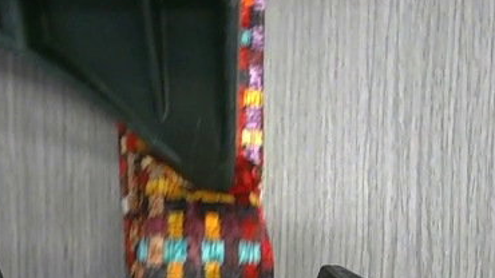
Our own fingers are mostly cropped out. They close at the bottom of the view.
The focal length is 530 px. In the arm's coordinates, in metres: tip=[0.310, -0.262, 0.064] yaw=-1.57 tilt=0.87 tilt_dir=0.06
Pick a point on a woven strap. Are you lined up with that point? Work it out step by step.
Woven strap: at (197, 245)
Spot straight below the gripper: (168, 269)
Error right in the picture ≈ 0.009 m
Error up in the picture ≈ 0.008 m
Picture right, in the arm's axes = (cos(yaw), sin(yaw)) = (cos(-1.57), sin(-1.57)) = (0.001, -1.000)
Picture up, in the arm's axes = (-sin(yaw), cos(yaw)) = (1.000, 0.001)
Move = error right · picture right + error up · picture up = 0.009 · (0.001, -1.000) + 0.008 · (1.000, 0.001) = (0.008, -0.009) m
Goal = tip + move = (0.310, -0.262) + (0.008, -0.009) = (0.318, -0.271) m
Distance to move = √(0.008² + (-0.009)²) = 0.012 m
Lined up (within 0.02 m)? 0.012 < 0.02, so yes
